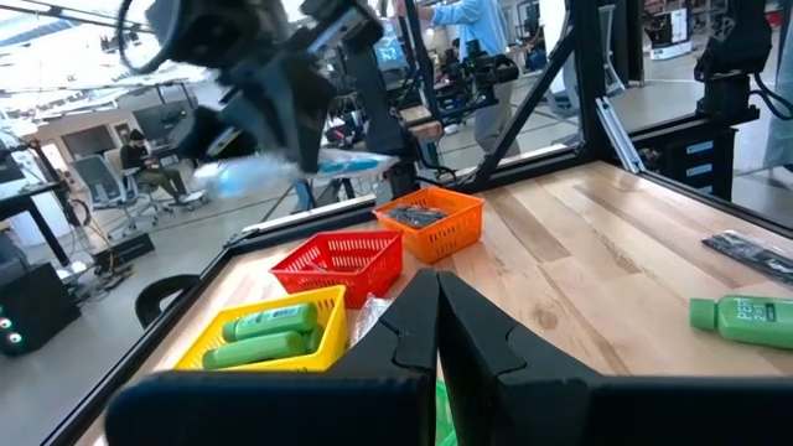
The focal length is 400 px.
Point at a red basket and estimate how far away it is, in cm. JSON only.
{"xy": [353, 258], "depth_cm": 57.2}
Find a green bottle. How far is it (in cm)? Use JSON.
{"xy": [750, 320], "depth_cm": 27.8}
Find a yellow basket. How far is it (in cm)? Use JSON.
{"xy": [326, 297], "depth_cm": 42.2}
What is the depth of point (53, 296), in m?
2.731
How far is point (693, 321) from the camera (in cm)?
30.9
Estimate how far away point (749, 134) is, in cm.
269.0
